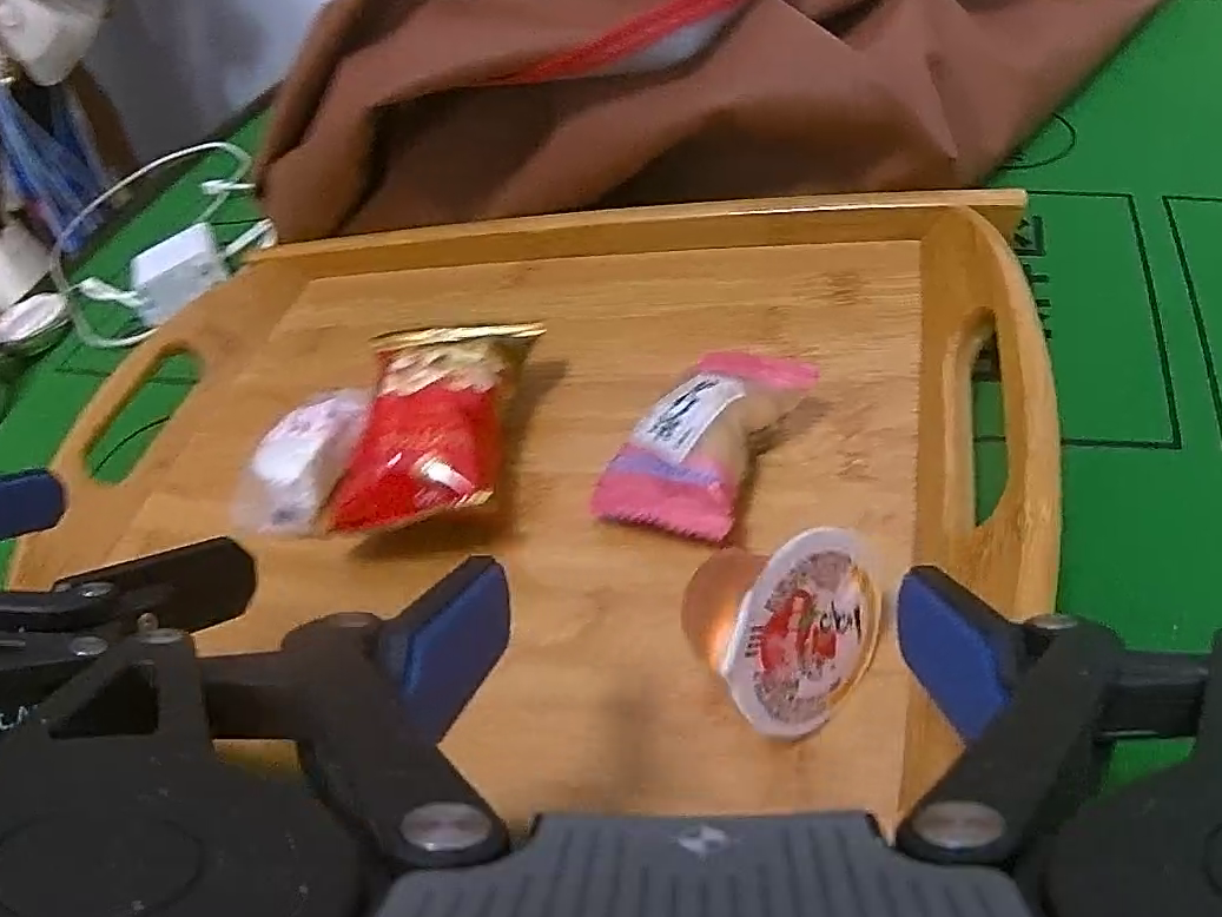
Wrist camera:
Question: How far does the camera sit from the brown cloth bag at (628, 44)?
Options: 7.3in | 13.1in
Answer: 13.1in

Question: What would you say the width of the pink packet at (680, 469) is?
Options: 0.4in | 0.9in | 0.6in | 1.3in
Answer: 1.3in

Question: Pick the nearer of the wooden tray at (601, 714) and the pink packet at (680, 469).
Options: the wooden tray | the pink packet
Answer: the wooden tray

